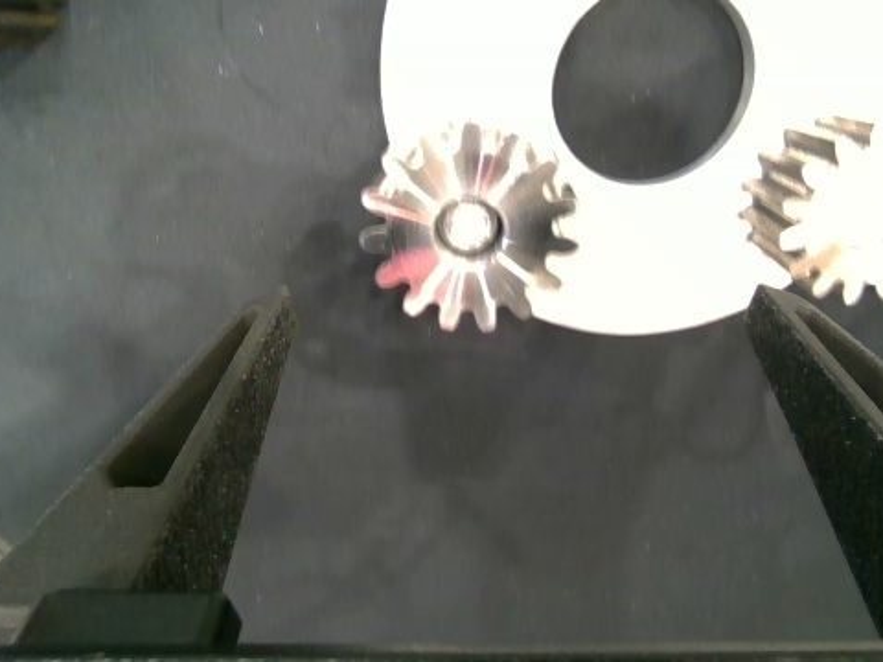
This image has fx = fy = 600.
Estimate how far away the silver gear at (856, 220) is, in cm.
13.9
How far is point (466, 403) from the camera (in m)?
0.204
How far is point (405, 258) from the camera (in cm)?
13.6
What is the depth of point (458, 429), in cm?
20.9
